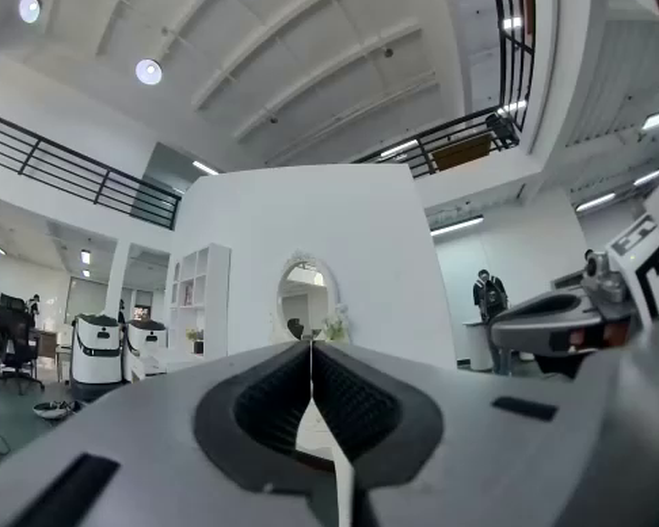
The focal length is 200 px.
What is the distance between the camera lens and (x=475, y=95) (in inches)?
118.38

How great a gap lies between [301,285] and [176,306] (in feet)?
5.57

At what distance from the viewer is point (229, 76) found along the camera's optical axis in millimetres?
3029

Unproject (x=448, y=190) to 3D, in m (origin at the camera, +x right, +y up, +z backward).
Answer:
(1.607, 0.936, -2.454)

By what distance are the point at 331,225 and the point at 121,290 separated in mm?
3484

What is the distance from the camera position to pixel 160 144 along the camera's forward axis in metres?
3.26

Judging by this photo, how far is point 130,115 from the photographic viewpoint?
2.39m

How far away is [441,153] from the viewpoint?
2911 mm

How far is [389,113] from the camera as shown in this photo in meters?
4.56

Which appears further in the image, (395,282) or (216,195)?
(216,195)

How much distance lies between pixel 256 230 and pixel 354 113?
463.4 cm

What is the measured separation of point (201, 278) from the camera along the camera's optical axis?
1.88 m

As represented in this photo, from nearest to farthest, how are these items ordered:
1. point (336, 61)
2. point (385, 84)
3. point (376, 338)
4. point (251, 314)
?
point (376, 338) < point (251, 314) < point (336, 61) < point (385, 84)

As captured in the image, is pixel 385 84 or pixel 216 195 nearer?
pixel 216 195

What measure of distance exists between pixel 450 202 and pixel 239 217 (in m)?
2.67

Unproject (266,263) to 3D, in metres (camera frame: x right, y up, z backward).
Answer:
(-0.538, -0.006, -1.695)

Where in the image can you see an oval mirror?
(307, 301)

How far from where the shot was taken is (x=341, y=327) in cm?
115.1

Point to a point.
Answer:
(312, 344)
